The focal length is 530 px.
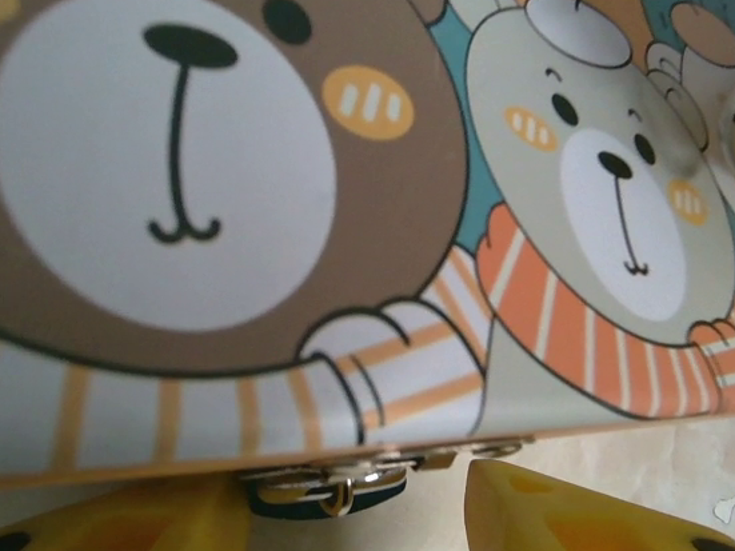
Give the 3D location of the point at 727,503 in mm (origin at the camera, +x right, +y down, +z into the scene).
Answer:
(116, 74, 168)

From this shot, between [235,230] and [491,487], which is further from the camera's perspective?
[491,487]

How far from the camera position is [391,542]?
0.108m

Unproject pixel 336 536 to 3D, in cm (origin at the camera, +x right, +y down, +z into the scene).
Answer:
(-0.6, 5.3, 10.4)

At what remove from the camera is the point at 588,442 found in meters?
0.147

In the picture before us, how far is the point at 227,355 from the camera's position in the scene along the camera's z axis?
4.9 cm

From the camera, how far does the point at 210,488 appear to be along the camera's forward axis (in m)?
0.076

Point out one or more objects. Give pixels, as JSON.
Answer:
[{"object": "tiny teal padlock", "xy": [330, 492]}]

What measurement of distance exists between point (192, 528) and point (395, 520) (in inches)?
2.28

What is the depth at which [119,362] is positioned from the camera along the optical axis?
4.6 centimetres

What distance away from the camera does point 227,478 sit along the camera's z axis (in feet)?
0.263

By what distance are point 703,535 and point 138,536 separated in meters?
0.074

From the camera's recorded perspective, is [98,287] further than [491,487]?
No

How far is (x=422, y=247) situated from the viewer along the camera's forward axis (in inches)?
2.40

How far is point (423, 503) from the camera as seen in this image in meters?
0.115

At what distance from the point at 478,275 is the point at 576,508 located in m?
0.037

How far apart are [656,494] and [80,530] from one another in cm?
15.4

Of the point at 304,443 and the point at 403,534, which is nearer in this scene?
the point at 304,443
